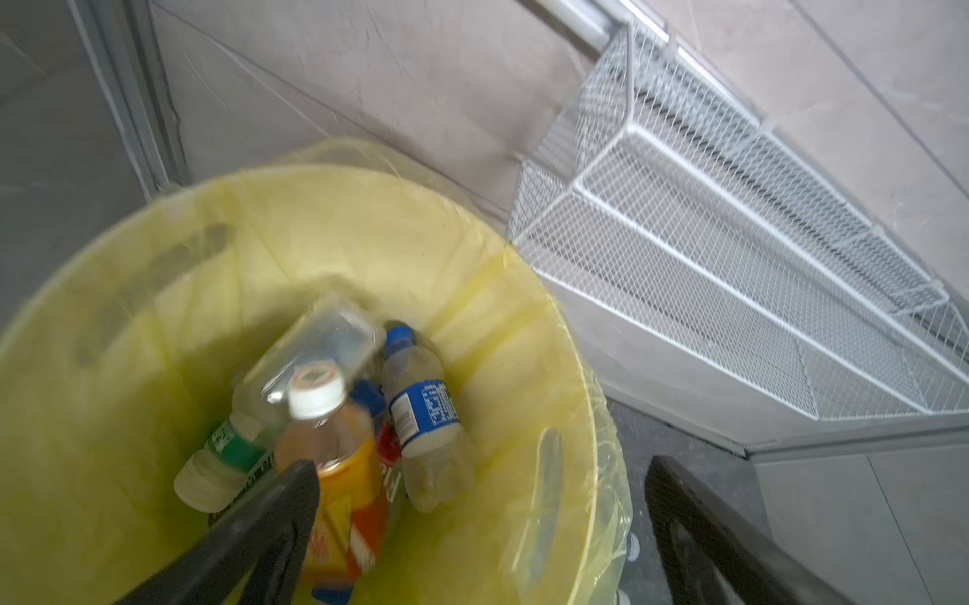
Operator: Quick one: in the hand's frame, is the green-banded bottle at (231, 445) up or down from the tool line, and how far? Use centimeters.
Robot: The up/down offset of the green-banded bottle at (231, 445) from the tool axis, in the gripper's own frame, is 12.8cm down.
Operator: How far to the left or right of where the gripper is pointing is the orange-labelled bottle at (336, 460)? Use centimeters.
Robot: The lateral move that lines the hand up with the orange-labelled bottle at (336, 460) is 9.5cm to the left.
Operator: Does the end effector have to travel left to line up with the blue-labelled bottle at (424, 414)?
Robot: yep
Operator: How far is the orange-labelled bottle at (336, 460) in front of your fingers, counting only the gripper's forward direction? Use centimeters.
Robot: The approach-axis offset between the TCP and the orange-labelled bottle at (336, 460) is 9.0cm.
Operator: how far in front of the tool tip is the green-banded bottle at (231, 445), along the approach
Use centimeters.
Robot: Along the tool axis, the green-banded bottle at (231, 445) sits beyond the tool tip by 12.0cm.
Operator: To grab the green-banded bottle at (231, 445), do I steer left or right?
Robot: For alignment with the green-banded bottle at (231, 445), the direction of travel is left.
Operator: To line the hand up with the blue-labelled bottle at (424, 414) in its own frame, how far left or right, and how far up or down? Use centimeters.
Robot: The sideways and vertical offset from the gripper's axis to the blue-labelled bottle at (424, 414) is 5.0cm to the left and 13.9cm down.
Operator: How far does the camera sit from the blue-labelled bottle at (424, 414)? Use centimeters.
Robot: The blue-labelled bottle at (424, 414) is at a depth of 29.7cm.
